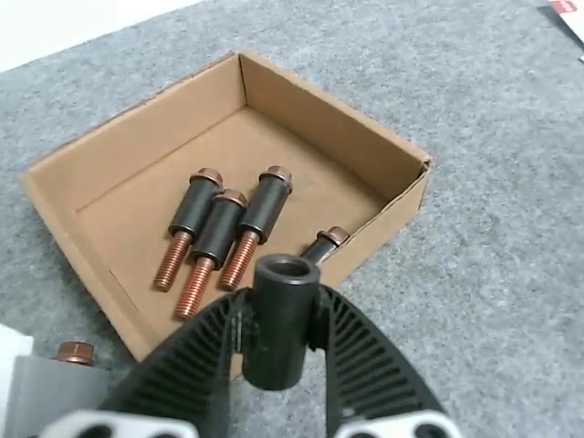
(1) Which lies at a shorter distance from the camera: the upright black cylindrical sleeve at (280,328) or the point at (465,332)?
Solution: The upright black cylindrical sleeve at (280,328)
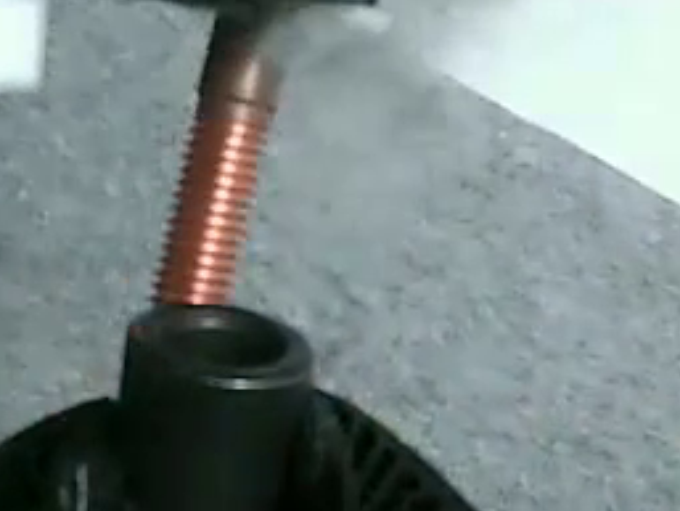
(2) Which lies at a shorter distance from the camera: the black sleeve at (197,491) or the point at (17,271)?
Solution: The black sleeve at (197,491)
